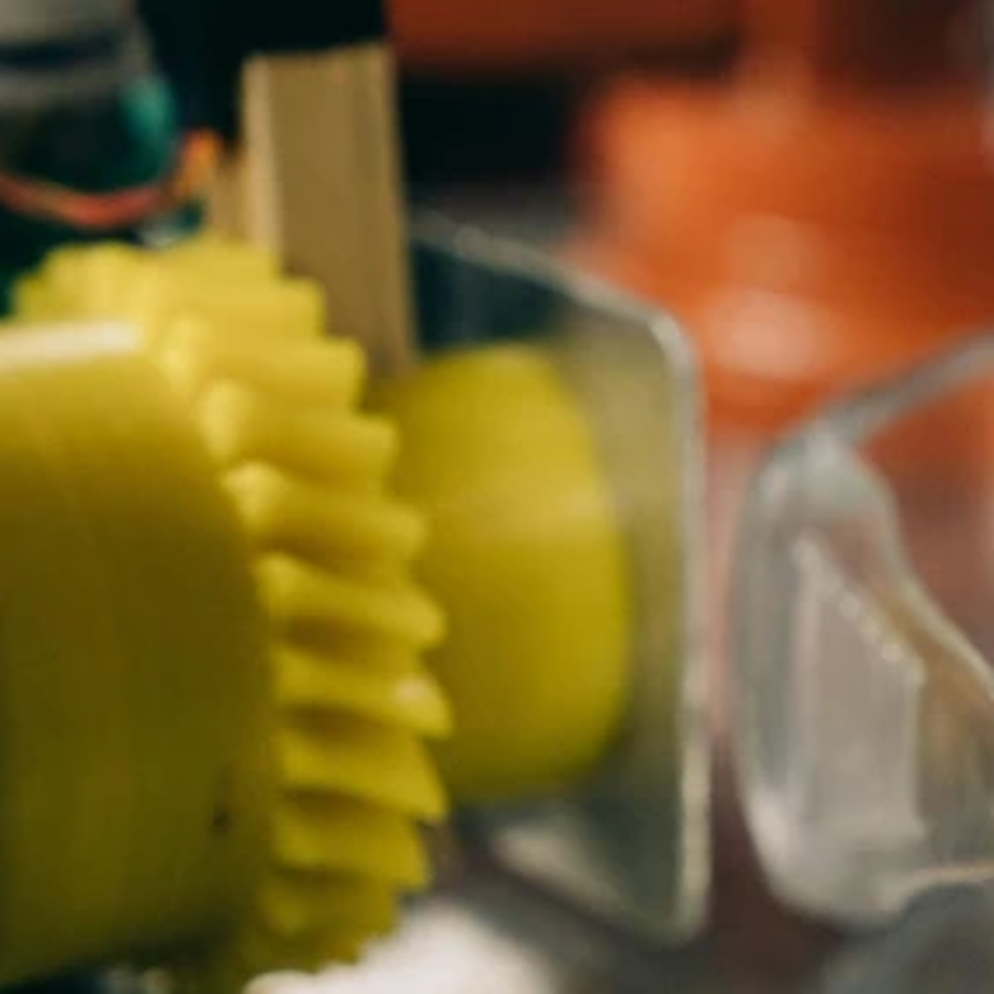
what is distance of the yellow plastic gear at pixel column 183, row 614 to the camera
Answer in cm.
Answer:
37.6 cm.
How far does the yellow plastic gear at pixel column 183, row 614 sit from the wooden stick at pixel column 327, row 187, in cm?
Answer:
4.9 cm.
